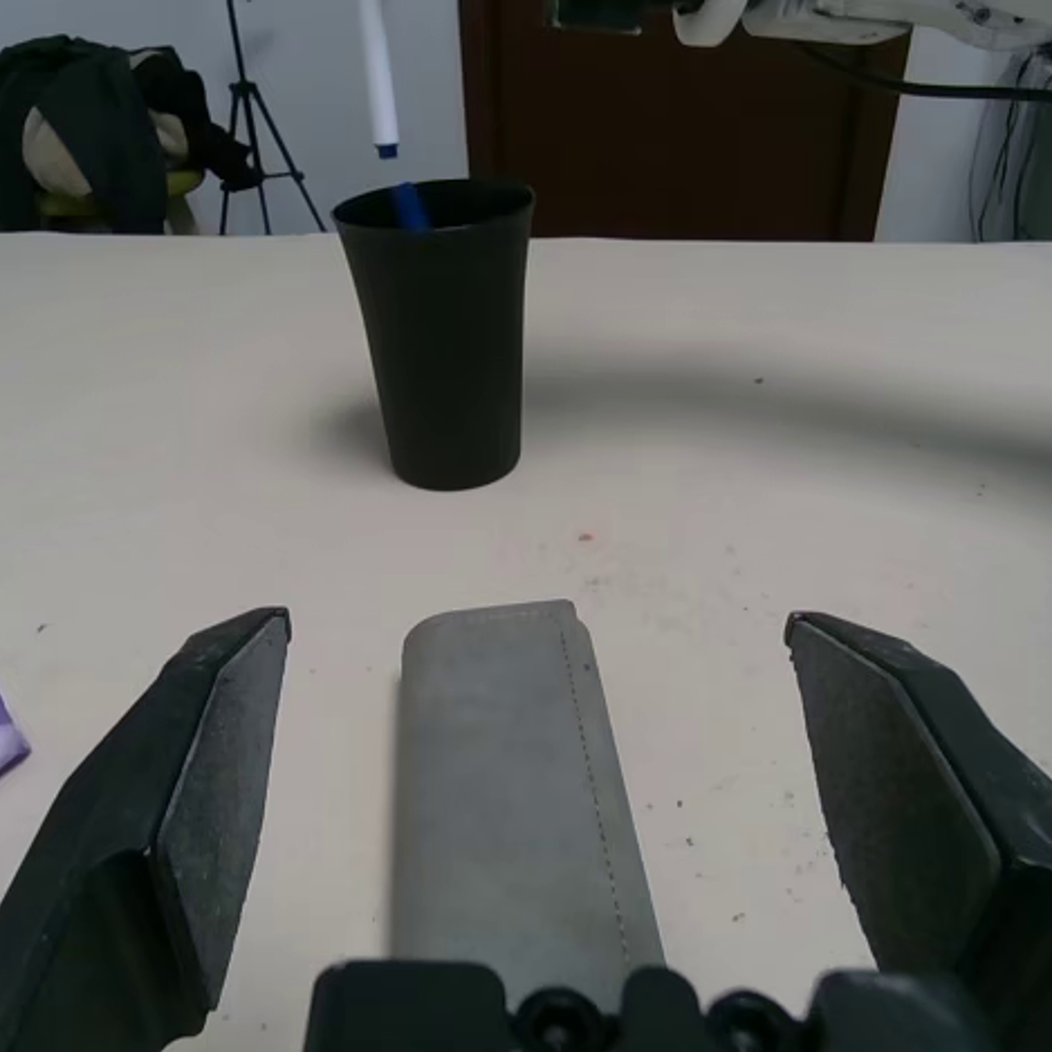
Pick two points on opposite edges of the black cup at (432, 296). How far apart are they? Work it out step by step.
True span ≈ 13.3 cm
Edge pixels: (432, 180), (432, 490)
Span in the image = 490 − 180 = 310 px
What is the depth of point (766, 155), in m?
1.89
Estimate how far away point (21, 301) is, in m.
0.67
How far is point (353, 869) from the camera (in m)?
0.23
